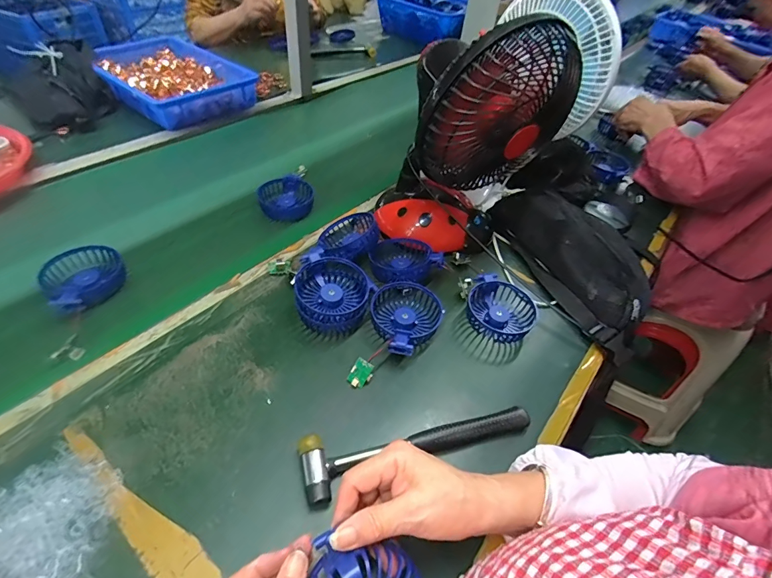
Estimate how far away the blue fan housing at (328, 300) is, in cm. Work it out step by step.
Edge pixels: (293, 289), (373, 289)
True size across the line of sight ≈ 10.3 cm
Apparent size = 373 − 293 = 80 px
Focal length ≈ 400 px
Distance = focal length × true size ÷ apparent size = 400 × 10.3 ÷ 80 = 51.5 cm
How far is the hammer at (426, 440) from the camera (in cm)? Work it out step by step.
Edge pixels: (304, 493), (523, 408)
True size across the line of sight ≈ 24.1 cm
Apparent size = √((523 − 304)² + (493 − 408)²) = 235 px
Distance = focal length × true size ÷ apparent size = 400 × 24.1 ÷ 235 = 41.0 cm
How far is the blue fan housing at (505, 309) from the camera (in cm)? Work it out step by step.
Edge pixels: (467, 294), (532, 326)
True size across the line of sight ≈ 9.9 cm
Apparent size = √((532 − 467)² + (326 − 294)²) = 72 px
Distance = focal length × true size ÷ apparent size = 400 × 9.9 ÷ 72 = 55.0 cm
